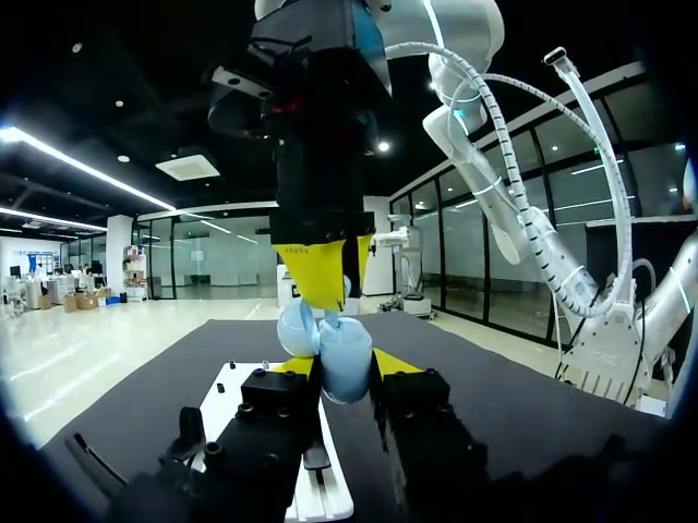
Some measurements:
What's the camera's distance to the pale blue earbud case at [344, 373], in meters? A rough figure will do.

Approx. 0.10 m

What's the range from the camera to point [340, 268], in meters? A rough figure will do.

Approx. 0.11 m

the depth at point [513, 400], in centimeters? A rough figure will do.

Approx. 20 cm

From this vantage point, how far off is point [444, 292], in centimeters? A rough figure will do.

Approx. 344 cm

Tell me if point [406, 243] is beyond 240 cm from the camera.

Yes

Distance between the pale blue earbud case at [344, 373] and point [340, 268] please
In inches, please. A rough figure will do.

Approx. 2 in

